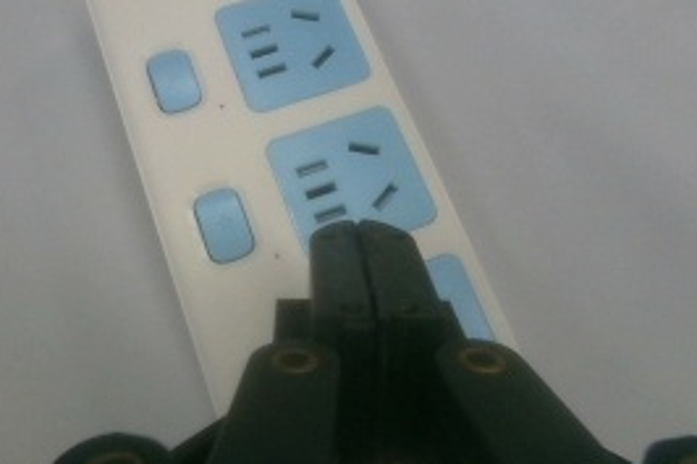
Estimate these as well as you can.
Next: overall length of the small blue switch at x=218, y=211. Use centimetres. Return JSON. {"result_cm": 1.7}
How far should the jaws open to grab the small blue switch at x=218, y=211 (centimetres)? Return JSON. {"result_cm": 1.0}
